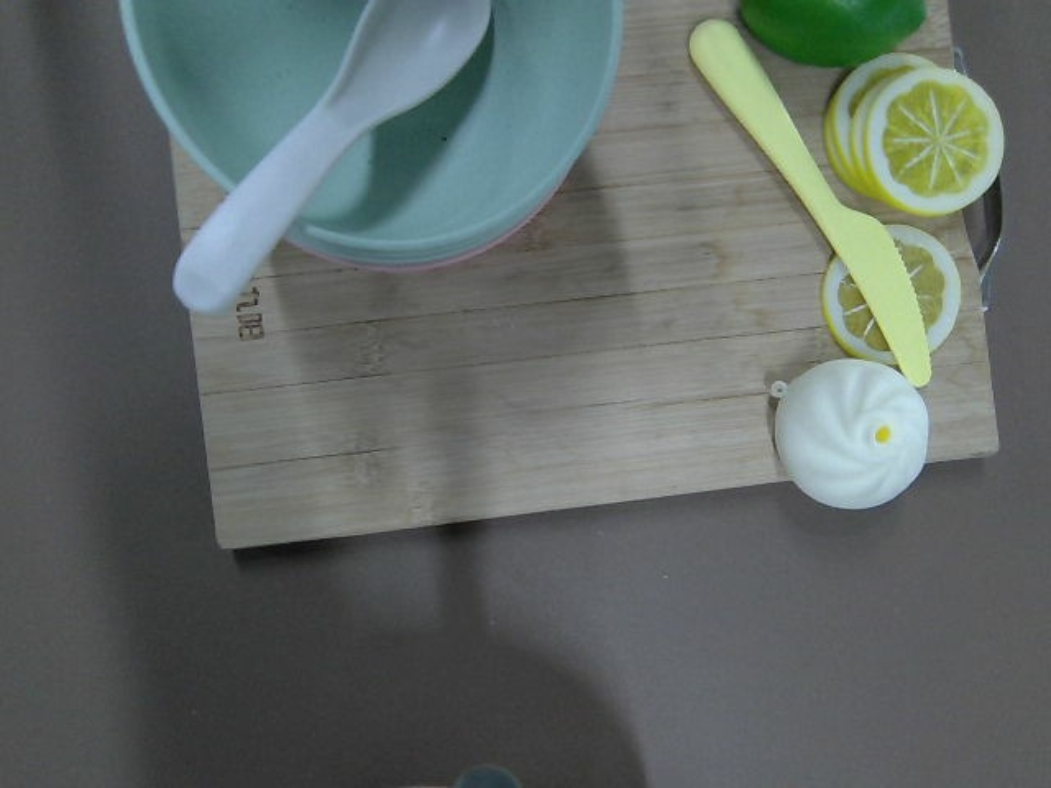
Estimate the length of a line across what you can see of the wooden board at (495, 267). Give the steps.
True size: about 23.9 cm
Endpoints: (247, 299), (813, 227)
Size in pixels = sqrt((813 - 247)^2 + (299 - 227)^2) = 571 px
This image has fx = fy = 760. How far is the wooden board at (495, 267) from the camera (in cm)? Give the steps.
Distance = focal length * true size / size in pixels = 760 * 23.9 / 571 = 31.8 cm
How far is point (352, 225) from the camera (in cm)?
24.1
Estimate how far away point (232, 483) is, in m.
0.312
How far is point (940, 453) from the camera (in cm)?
32.3
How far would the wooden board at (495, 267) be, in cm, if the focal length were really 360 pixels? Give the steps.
Distance = focal length * true size / size in pixels = 360 * 23.9 / 571 = 15.1 cm
